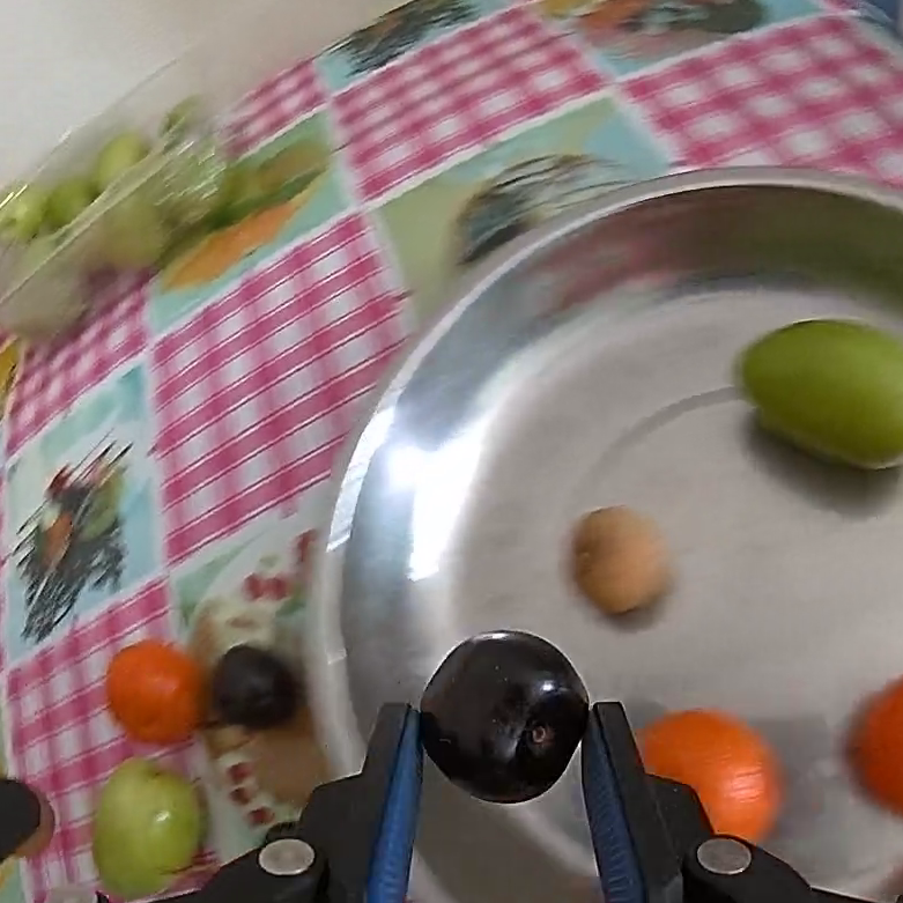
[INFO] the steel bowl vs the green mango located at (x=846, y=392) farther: the steel bowl
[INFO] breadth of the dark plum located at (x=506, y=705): 0.03m
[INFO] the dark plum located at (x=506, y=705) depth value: 0.11m
